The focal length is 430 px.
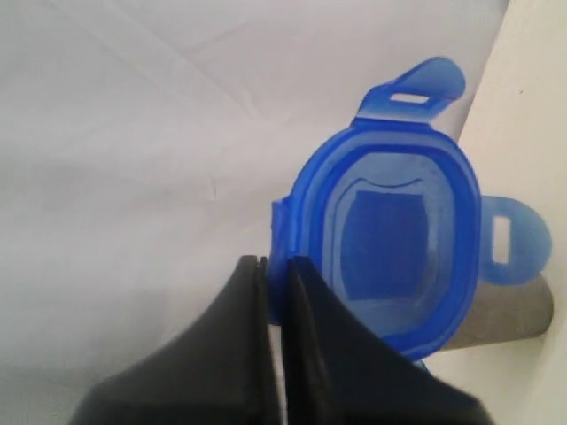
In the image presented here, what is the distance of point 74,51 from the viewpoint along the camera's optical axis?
1.210 ft

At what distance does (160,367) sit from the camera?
66 mm

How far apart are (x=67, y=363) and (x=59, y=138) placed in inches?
8.85

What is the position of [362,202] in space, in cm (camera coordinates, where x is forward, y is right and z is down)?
(16.1, 3.0, 0.4)

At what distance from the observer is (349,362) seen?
0.225 ft

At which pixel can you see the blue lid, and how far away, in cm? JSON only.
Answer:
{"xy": [397, 236], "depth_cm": 16.9}

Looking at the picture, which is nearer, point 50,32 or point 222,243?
point 50,32

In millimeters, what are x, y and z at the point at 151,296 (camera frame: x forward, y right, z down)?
(444, -132, 105)

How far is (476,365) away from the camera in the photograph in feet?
1.437

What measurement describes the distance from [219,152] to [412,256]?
0.933 feet

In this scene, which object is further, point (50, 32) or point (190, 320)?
point (190, 320)

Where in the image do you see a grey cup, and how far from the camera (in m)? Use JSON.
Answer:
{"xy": [508, 311], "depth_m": 0.340}

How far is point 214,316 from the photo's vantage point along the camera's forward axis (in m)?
0.087

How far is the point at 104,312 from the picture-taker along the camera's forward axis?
0.436 metres

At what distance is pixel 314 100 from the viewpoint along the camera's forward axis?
0.434 m

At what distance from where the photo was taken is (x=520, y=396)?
0.385 metres

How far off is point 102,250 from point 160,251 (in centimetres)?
5.4

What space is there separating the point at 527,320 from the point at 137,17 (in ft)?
1.324
